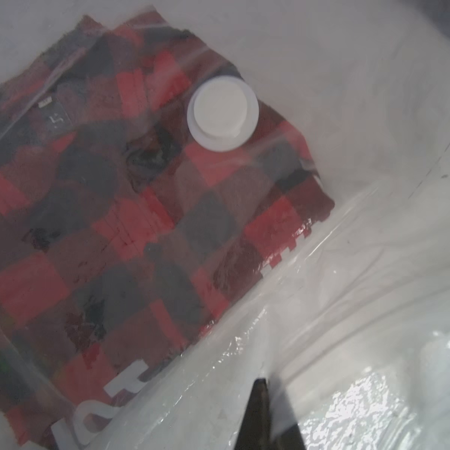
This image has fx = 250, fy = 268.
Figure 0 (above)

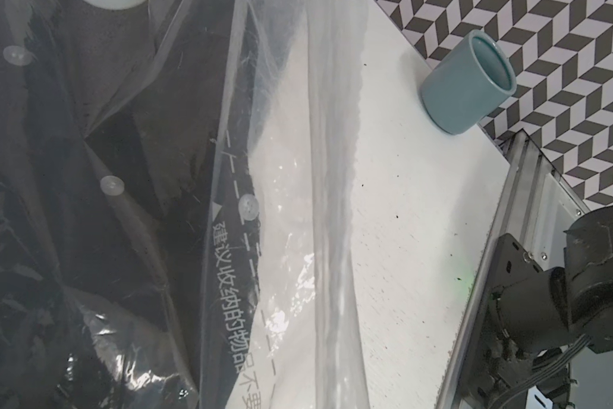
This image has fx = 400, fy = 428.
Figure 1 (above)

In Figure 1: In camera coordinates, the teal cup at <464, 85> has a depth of 41.5 centimetres.
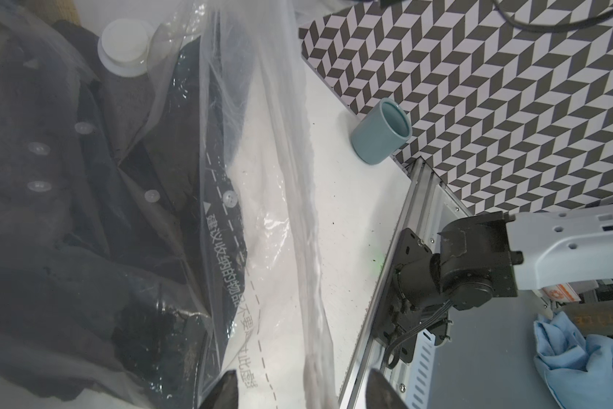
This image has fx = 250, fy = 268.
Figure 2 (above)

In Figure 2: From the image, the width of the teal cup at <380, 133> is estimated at 7.3 centimetres.
